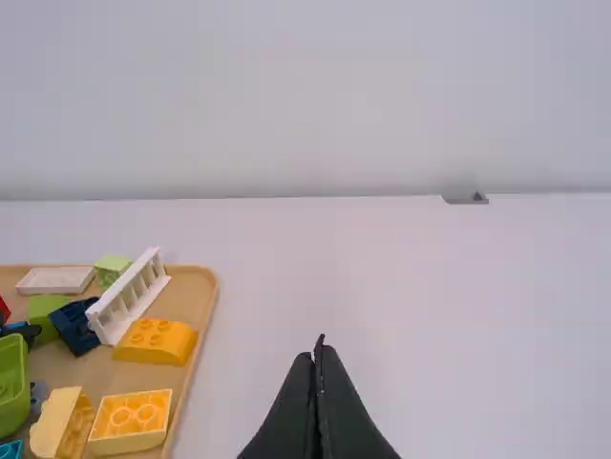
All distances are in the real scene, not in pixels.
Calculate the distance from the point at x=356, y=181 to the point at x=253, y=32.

25.4 centimetres

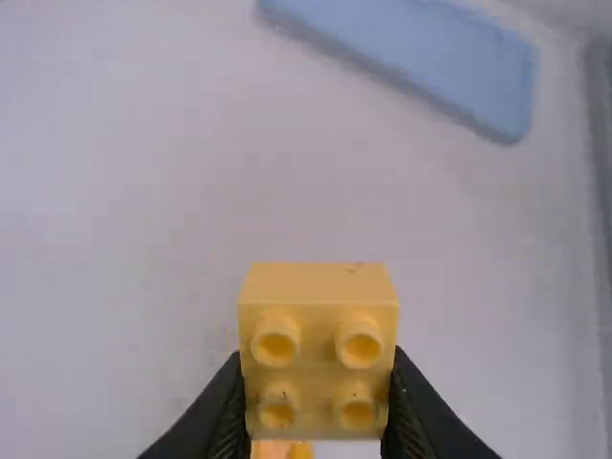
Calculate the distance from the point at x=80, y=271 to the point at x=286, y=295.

22.8 centimetres

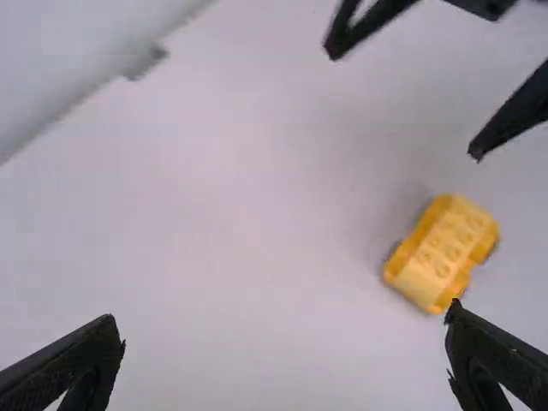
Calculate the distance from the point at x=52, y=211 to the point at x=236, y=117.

21.4 centimetres

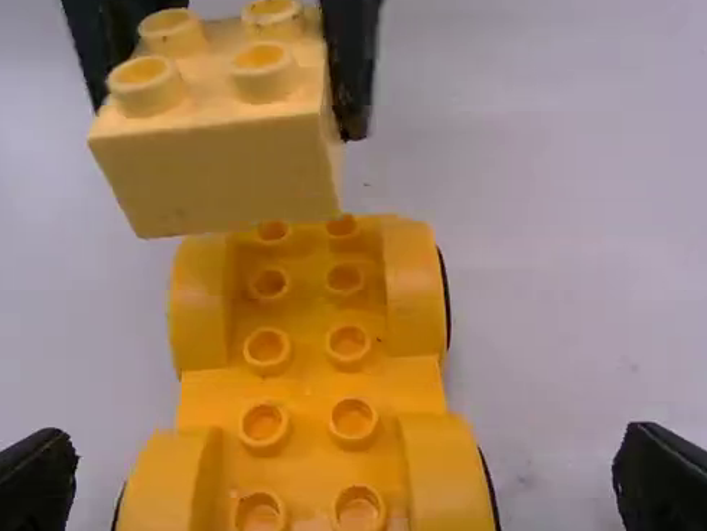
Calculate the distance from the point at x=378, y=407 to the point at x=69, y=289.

10.0 centimetres

